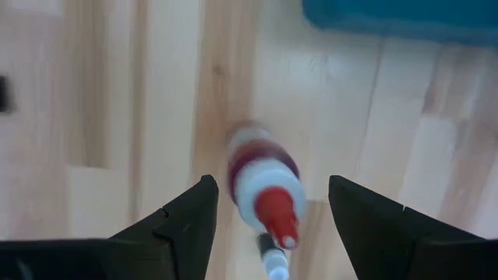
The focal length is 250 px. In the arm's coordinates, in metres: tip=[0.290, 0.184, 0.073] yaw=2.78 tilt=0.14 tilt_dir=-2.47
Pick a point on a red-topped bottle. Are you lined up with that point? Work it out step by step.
Red-topped bottle: pixel (264, 183)
Spot straight below the gripper: (273, 184)
Offset right in the image ~ -0.006 m
Offset up in the image ~ 0.005 m
Image right, in the arm's axes = (cos(yaw), sin(yaw)) = (cos(2.78), sin(2.78)) = (-0.935, 0.354)
Image up, in the arm's axes = (-sin(yaw), cos(yaw)) = (-0.354, -0.935)
Move = offset right * image right + offset up * image up = -0.006 * (-0.935, 0.354) + 0.005 * (-0.354, -0.935) = (0.004, -0.007) m
Target = tip + move = (0.290, 0.184) + (0.004, -0.007) = (0.294, 0.177) m
Length of the move = sqrt(0.004**2 + (-0.007)**2) = 0.008 m
Lined up (within 0.02 m)? 0.008 < 0.02, so yes
